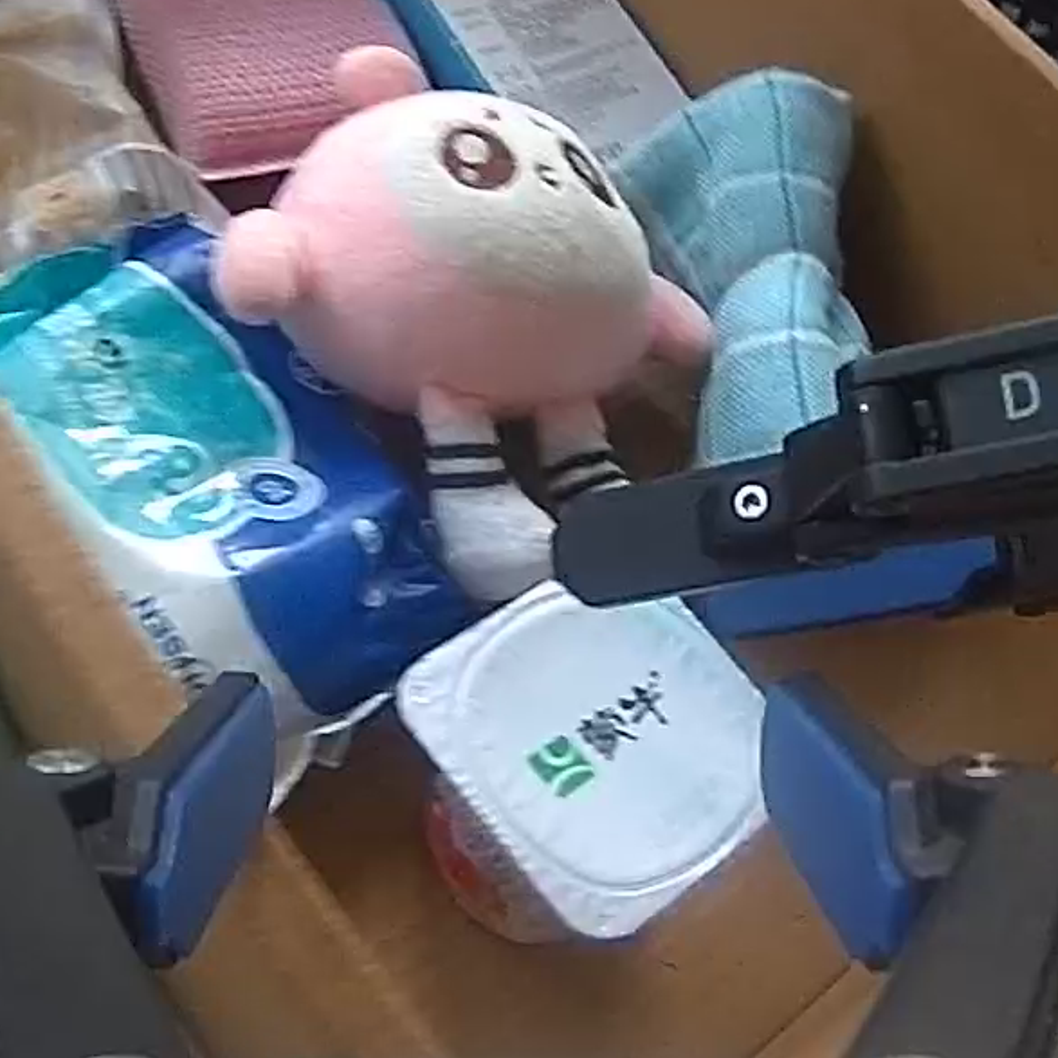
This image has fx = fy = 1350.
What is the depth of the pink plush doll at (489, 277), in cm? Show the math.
True span ≈ 7.6 cm
Edges: (354, 392), (606, 179)
Apparent span = √((606 − 354)² + (392 − 179)²) = 330 px
Distance from the camera = focal length × true span ÷ apparent span = 1350 × 7.6 ÷ 330 = 31.1 cm
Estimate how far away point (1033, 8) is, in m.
1.31
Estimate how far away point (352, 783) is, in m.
0.28
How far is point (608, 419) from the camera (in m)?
0.34
